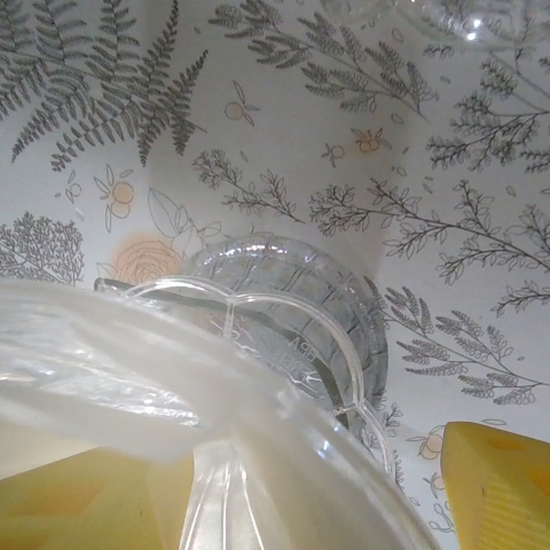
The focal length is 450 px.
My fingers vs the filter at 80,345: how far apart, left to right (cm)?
Left 11.1 cm.
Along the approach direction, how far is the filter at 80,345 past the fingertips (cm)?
11.0 cm.
